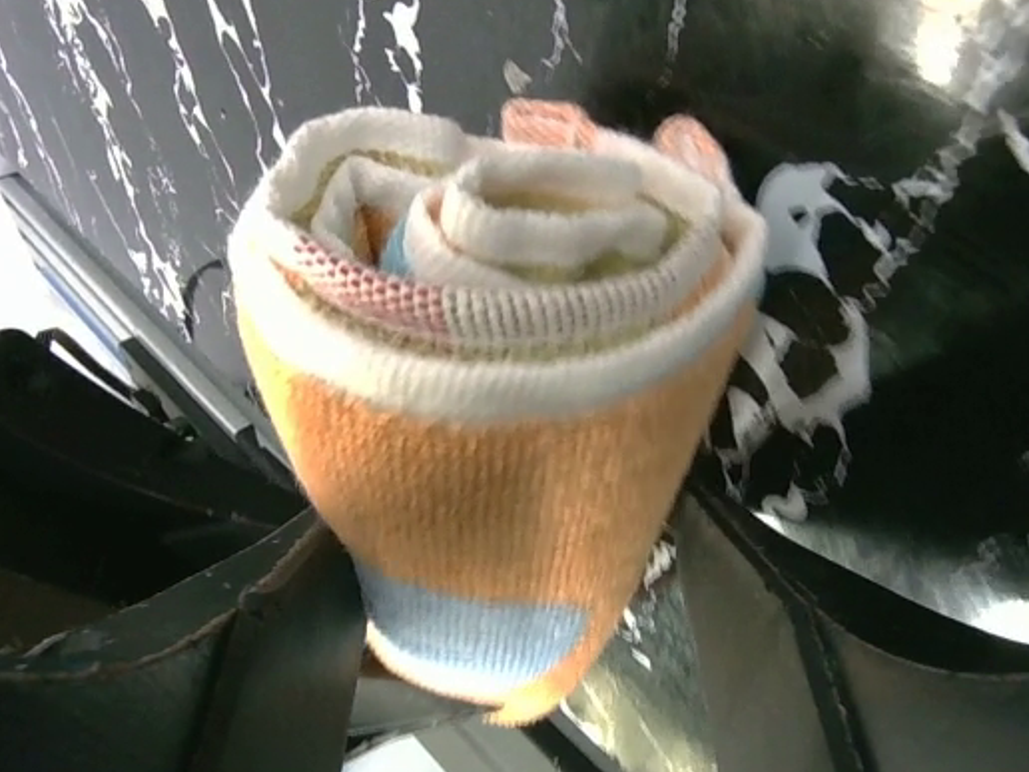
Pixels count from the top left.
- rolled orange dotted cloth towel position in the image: (487,485)
